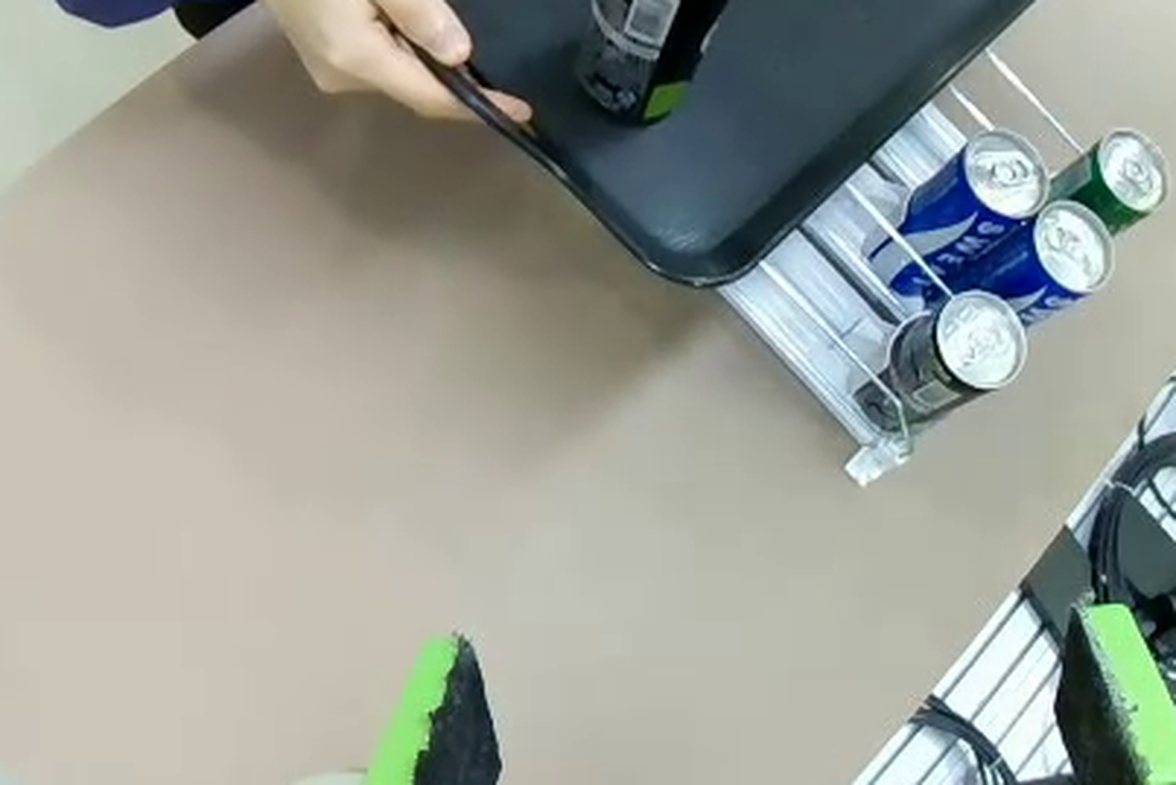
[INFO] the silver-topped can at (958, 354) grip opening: 0.050 m.
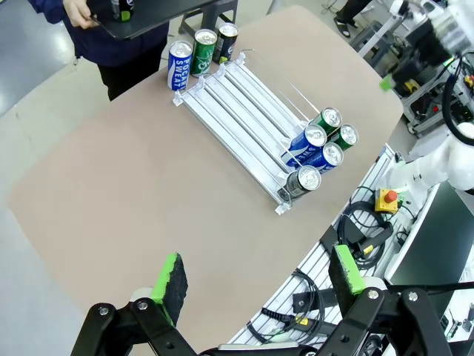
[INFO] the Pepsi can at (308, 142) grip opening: 0.050 m.
